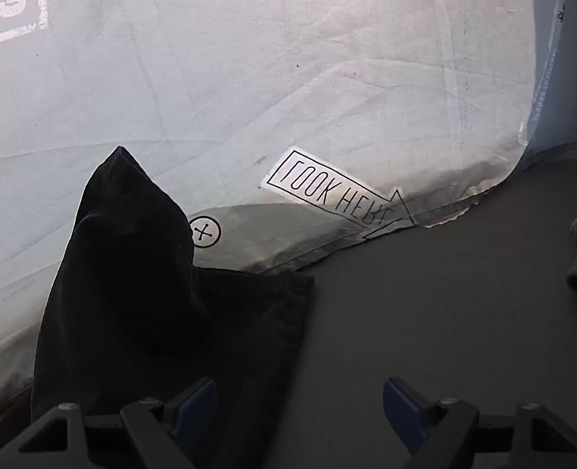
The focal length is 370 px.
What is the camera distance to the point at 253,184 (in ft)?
0.941

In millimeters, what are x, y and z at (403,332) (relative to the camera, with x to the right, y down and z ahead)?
(84, 71, 259)

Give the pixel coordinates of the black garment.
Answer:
(164, 314)

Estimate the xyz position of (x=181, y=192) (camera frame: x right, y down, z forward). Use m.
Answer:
(-0.077, -0.031, 0.263)

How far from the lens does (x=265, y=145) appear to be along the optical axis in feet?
0.893

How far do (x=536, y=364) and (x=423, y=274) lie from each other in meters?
0.120

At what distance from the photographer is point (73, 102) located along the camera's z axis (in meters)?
0.190

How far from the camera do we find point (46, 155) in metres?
0.198

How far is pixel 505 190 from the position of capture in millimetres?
364

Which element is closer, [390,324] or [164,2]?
[164,2]

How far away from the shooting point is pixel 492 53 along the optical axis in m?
0.281

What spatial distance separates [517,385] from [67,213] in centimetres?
32.6

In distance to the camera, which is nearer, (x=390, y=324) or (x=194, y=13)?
(x=194, y=13)

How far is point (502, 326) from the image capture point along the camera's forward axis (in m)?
0.241

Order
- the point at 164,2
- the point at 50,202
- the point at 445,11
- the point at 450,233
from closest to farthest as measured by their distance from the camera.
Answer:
1. the point at 164,2
2. the point at 50,202
3. the point at 445,11
4. the point at 450,233

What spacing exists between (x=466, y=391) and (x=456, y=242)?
0.490ft

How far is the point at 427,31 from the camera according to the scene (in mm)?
257

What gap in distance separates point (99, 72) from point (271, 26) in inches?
4.34
